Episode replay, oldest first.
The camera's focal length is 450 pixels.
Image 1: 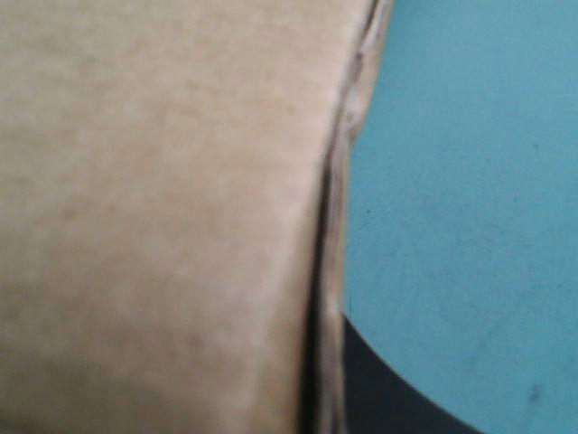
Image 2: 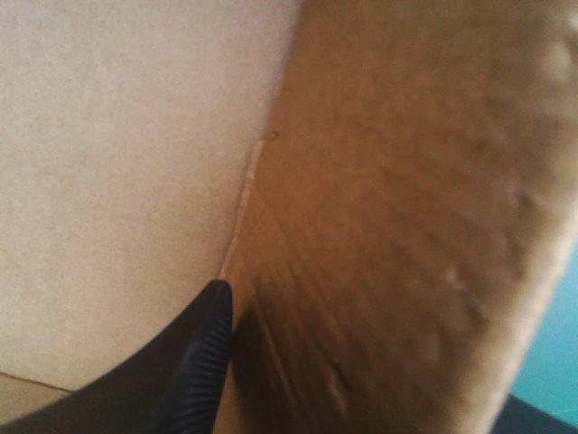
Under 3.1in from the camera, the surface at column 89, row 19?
No.
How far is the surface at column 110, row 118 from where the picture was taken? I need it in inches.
5.7in from the camera.
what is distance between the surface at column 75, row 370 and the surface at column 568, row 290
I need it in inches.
Straight line: 6.9in.
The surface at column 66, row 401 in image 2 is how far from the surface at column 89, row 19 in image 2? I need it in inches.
approx 4.5in
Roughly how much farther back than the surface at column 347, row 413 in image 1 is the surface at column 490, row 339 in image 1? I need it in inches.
It's 6.4in farther away.
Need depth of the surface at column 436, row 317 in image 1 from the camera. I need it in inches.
It's roughly 9.1in from the lens.
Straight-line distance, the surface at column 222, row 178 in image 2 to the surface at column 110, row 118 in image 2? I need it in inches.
Estimated: 1.6in.
